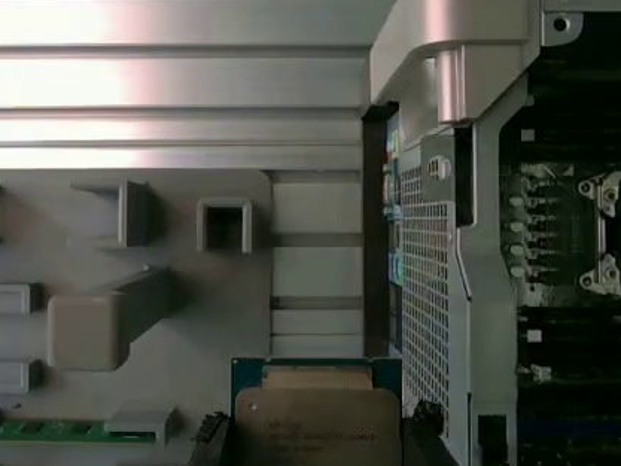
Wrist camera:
distance camera pixel (39, 70)
(Unit: inches) 14.3 in
Work out how far pixel (40, 88) is from the camera's viewpoint. (Unit: inches) 14.3 in
When you look at this photo, can you tell me which of the two, pixel (203, 305) or pixel (314, 404), is positioned farther away from the camera that took it? pixel (203, 305)
Along the viewing direction, how far away is pixel (602, 216) in inches? 14.1 in
Now find how far pixel (40, 88) is from pixel (166, 230). (Unit: inches) 4.8 in
depth of pixel (172, 39)
(Unit: inches) 14.4 in
What depth does the camera see pixel (166, 230) at in inches? 14.3 in
